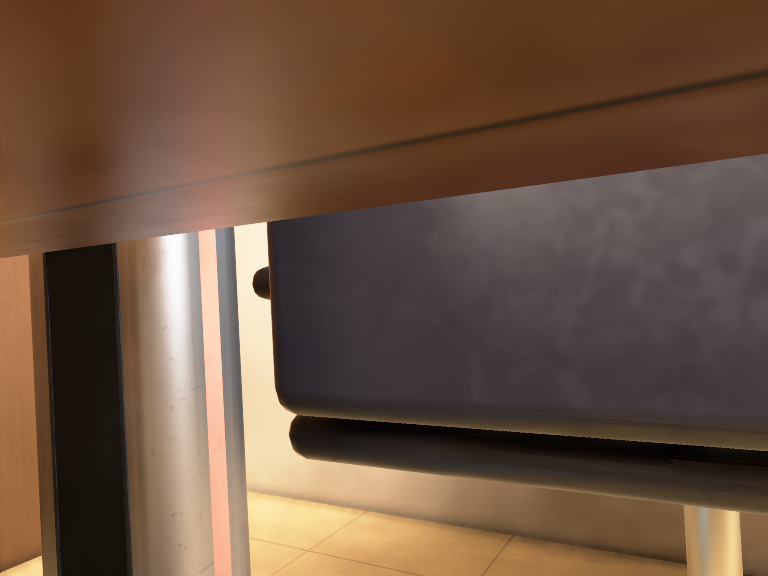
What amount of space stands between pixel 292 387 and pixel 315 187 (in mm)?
490

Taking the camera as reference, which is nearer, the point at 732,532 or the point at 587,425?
the point at 587,425

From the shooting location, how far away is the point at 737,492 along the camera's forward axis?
522 mm

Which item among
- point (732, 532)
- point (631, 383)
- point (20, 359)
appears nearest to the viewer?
point (631, 383)

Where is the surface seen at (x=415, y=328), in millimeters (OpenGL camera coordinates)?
(34, -43, -621)

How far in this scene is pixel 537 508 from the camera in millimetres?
1487

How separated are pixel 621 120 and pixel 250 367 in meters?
1.894

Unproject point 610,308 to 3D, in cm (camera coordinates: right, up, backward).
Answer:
(20.4, -1.8, -52.3)

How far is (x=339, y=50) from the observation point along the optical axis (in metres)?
0.111

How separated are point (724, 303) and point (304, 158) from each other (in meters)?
0.421

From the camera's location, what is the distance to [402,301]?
2.061 feet

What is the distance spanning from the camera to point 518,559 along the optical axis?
138.5cm

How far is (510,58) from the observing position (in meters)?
0.120

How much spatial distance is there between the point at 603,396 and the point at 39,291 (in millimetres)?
571

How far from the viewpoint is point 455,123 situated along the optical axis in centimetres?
16.5

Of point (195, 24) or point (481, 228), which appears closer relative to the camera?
point (195, 24)

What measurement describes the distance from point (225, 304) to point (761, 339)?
1.565ft

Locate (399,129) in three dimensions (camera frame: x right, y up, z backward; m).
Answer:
(0.004, 0.046, -0.168)

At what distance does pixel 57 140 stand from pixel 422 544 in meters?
1.517

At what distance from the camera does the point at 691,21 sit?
0.107 metres

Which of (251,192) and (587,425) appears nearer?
(251,192)

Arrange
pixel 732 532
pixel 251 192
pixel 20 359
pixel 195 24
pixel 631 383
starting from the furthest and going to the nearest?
pixel 20 359 > pixel 732 532 > pixel 631 383 > pixel 251 192 > pixel 195 24

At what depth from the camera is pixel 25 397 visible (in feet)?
5.021
